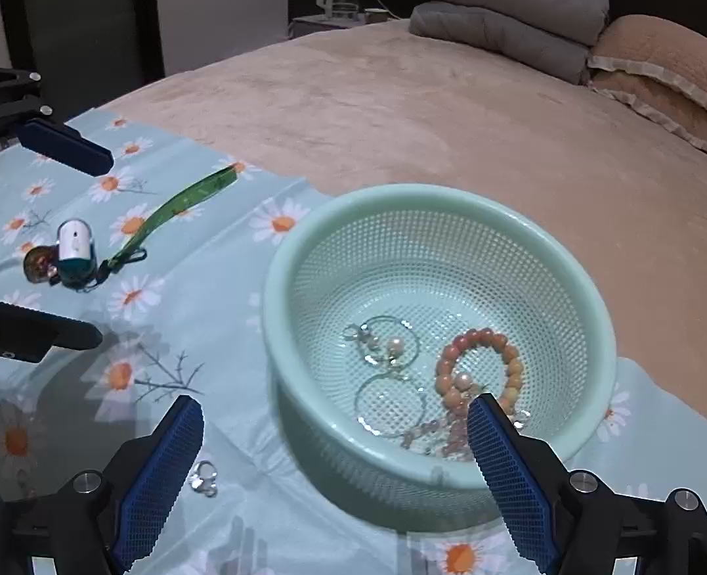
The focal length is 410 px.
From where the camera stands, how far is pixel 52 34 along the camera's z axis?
40.76 inches

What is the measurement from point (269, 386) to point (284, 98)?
0.522 m

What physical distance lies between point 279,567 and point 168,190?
14.98 inches

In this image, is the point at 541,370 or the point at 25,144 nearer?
the point at 25,144

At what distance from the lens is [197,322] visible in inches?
11.10

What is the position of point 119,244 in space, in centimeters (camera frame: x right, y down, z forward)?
(-22.3, -4.2, 34.1)

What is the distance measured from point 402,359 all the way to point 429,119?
0.427 metres

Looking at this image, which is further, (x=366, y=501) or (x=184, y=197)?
(x=184, y=197)

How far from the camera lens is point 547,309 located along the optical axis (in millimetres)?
266

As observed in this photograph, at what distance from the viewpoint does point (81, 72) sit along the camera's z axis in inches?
49.01

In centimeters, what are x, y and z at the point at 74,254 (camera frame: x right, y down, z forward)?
(-24.4, -3.0, 29.4)

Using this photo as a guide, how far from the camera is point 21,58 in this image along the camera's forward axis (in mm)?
979

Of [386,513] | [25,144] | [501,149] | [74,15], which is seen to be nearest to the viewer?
[25,144]

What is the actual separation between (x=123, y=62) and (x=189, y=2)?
1.438 feet

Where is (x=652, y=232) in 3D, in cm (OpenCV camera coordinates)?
(39.7, -7.3, 42.4)

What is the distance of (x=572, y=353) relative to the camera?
233 millimetres

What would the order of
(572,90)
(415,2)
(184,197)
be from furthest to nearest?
1. (415,2)
2. (572,90)
3. (184,197)

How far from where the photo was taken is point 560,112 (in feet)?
2.322

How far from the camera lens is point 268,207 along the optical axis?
1.203 feet

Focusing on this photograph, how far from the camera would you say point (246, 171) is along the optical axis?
428mm

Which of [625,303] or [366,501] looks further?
[625,303]

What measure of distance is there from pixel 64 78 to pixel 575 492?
1904 mm

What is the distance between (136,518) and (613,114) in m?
1.128
